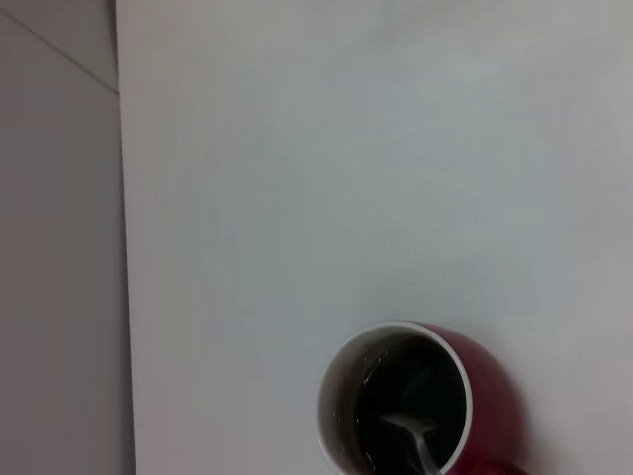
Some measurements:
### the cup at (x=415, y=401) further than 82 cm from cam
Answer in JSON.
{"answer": false}

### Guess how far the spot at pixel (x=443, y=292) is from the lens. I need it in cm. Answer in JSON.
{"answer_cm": 36.6}

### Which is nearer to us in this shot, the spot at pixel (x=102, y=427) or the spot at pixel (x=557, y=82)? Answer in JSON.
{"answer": "spot at pixel (x=557, y=82)"}

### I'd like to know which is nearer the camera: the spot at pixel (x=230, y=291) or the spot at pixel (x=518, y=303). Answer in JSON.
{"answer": "spot at pixel (x=518, y=303)"}

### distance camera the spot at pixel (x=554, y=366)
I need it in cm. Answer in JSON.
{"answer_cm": 32.3}

